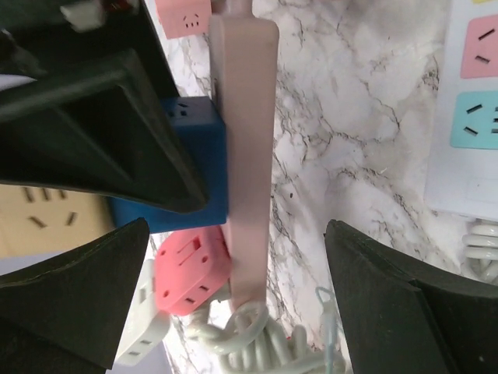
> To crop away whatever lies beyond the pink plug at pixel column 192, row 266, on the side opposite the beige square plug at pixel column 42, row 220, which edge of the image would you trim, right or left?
Right.
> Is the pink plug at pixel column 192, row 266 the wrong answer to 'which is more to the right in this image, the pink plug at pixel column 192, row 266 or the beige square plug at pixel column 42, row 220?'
No.
